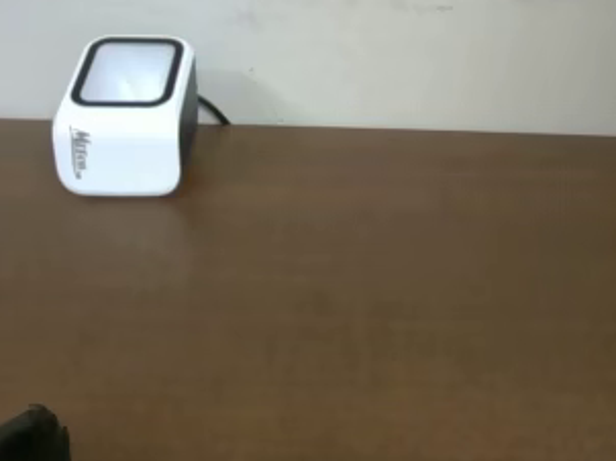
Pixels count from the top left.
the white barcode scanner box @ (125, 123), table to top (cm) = 9
